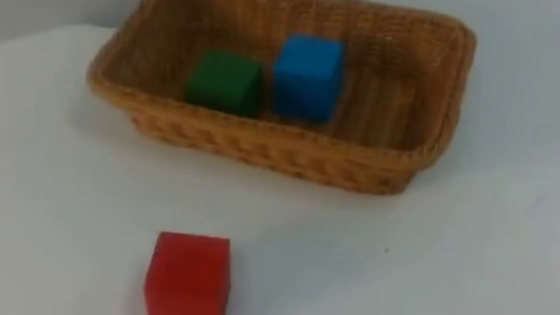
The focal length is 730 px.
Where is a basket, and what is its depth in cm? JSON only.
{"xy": [261, 149], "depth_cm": 58.3}
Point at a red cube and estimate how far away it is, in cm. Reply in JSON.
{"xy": [188, 280], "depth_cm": 47.3}
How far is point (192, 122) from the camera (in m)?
0.567
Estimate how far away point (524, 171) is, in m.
0.604
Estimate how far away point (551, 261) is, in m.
0.540
